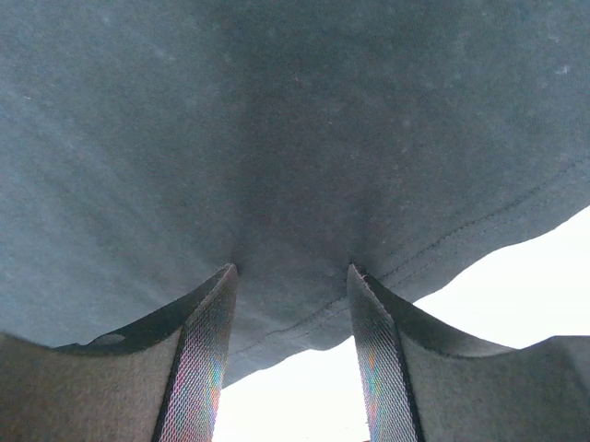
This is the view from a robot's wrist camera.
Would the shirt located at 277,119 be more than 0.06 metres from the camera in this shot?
Yes.
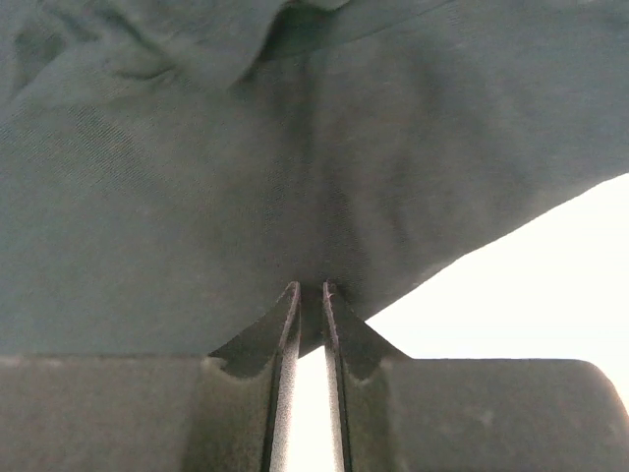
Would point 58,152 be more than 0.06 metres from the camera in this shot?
Yes.
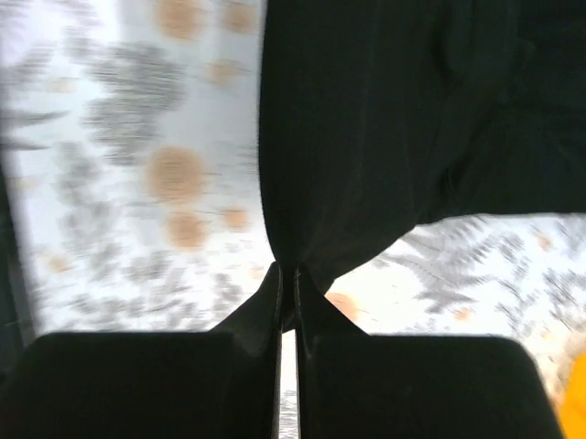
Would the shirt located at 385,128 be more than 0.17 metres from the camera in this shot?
Yes.
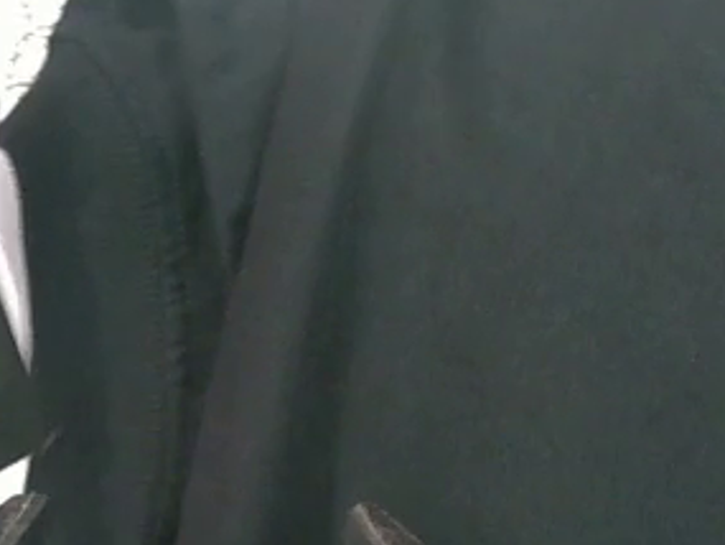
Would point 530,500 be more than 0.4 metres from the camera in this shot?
No.
